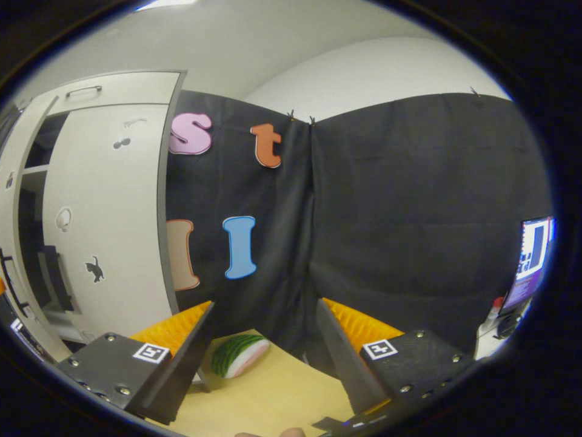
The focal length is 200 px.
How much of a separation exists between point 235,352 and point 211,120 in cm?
111.8

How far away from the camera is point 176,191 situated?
2.181 ft

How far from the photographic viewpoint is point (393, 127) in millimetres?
803

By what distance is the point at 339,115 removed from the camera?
3.369ft

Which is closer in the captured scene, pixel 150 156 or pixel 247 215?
pixel 150 156

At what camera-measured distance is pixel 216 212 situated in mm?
774

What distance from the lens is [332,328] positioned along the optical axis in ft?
0.36

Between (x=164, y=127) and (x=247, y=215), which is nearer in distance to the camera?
(x=164, y=127)

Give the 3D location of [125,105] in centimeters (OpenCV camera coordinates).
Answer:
(-33.9, -28.6, 23.5)

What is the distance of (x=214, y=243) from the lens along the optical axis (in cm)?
76.8

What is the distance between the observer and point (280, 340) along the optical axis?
101.4cm

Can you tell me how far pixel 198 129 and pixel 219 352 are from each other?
1.05 m

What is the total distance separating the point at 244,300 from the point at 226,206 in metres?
0.53

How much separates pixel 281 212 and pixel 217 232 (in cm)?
35.7

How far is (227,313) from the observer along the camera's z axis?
80.9 cm

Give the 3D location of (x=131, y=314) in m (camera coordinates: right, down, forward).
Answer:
(-0.304, 0.215, 0.241)

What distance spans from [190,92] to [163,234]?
852 mm

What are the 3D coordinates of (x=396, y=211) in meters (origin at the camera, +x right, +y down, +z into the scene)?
(0.487, -0.038, 0.809)

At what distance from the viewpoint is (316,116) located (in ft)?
4.13

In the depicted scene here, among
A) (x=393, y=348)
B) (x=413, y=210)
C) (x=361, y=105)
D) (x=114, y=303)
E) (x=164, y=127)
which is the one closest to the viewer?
(x=393, y=348)

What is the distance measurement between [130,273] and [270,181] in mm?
800

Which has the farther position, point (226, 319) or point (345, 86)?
point (345, 86)

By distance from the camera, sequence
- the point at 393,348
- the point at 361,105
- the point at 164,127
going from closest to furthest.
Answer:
the point at 393,348, the point at 164,127, the point at 361,105
